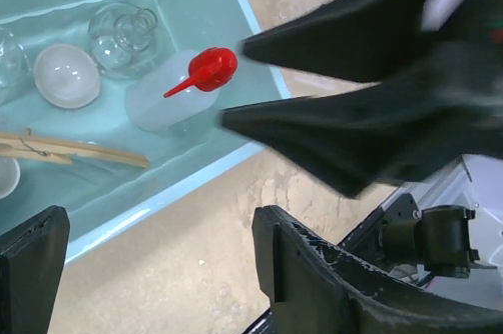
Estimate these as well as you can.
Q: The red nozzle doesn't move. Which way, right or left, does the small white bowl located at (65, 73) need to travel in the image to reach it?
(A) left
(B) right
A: B
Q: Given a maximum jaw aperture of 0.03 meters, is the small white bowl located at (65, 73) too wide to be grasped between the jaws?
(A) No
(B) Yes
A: B
